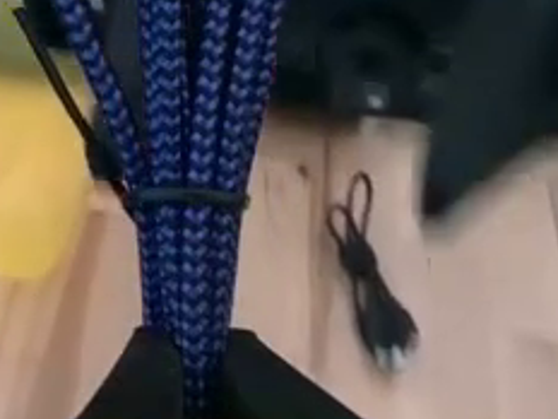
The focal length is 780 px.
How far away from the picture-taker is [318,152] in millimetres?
521

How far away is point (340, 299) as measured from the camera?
17.52 inches

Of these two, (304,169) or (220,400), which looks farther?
(304,169)

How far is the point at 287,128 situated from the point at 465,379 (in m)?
0.201

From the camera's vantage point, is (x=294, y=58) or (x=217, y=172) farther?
(x=294, y=58)

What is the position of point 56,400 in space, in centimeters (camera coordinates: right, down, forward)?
(-11.2, 9.6, 37.7)

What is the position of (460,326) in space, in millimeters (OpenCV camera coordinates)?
(95, 63, 444)

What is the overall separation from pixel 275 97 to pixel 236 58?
1.454ft

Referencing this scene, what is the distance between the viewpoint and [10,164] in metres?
0.477

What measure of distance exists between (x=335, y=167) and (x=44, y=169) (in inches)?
7.30

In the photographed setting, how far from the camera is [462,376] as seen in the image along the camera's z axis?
0.423 m

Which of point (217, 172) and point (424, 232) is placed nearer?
point (217, 172)

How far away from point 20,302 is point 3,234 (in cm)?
4.3

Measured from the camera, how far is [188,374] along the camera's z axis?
9.5 centimetres

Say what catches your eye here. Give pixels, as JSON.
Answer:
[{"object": "black band", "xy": [193, 198]}]

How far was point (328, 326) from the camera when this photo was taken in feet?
1.414

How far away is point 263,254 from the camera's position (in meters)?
0.459

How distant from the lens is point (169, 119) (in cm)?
10.1
